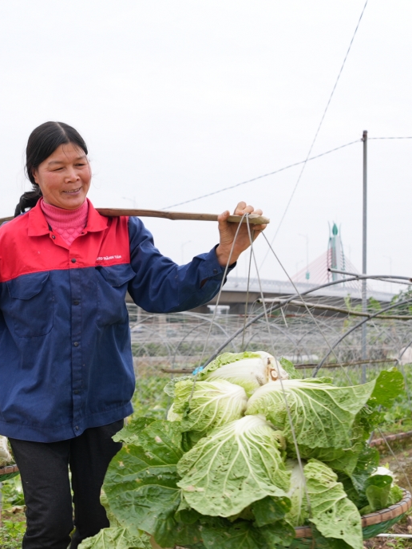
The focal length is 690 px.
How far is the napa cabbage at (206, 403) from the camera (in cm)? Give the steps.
Opposite edges: (170, 407), (246, 406)
Real size ≈ 25.8 cm
Size in pixels = √((246 - 170)² + (407 - 406)²) = 76 px
Depth = focal length × real size / size in pixels = 690 × 25.8 / 76 = 234.2 cm
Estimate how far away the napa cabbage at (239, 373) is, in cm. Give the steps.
Opposite edges: (200, 376), (287, 373)
Real size ≈ 31.6 cm
Size in pixels = √((287 - 200)² + (376 - 373)²) = 87 px
Depth = focal length × real size / size in pixels = 690 × 31.6 / 87 = 250.6 cm
